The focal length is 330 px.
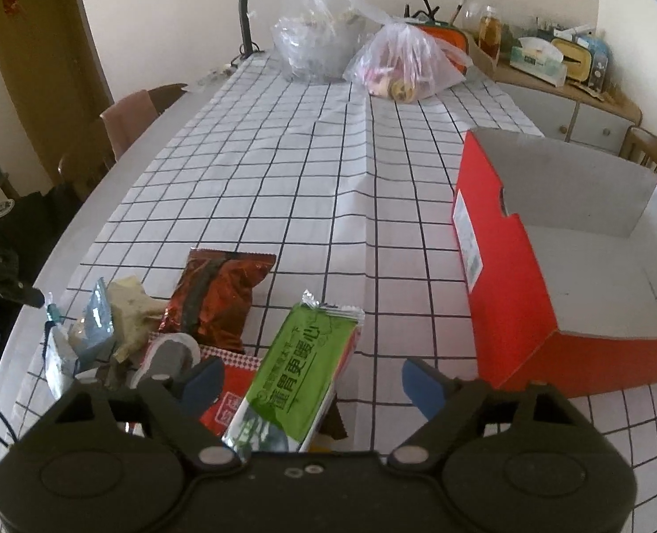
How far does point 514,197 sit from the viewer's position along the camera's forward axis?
304mm

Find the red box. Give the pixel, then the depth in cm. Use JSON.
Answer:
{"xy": [517, 293], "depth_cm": 17.3}

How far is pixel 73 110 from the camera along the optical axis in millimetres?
1659

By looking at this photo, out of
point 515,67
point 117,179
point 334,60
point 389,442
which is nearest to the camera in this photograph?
point 389,442

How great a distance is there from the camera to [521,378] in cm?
16.8

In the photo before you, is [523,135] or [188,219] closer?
[523,135]

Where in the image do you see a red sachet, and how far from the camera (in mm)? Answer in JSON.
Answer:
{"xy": [229, 401], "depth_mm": 189}

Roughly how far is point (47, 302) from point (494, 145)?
1.721 feet

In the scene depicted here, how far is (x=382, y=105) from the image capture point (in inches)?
21.59

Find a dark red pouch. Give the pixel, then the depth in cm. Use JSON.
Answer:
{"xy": [218, 299], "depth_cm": 23.0}

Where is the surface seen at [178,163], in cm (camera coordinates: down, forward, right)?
(-16.2, 45.7, -23.1)

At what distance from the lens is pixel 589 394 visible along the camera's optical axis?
19.5 cm

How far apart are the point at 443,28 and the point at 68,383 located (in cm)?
80.3

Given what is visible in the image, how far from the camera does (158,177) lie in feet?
1.44

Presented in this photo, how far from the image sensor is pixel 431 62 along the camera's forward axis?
49.0 centimetres

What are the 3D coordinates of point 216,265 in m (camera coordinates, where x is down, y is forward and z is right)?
(-0.002, 0.247, -0.087)

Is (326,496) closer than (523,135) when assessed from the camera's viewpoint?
Yes

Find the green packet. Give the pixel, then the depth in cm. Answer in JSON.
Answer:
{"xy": [298, 381], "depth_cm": 18.0}

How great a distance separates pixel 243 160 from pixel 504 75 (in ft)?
2.39

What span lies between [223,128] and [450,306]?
479 mm

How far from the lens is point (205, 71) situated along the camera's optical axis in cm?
94.6
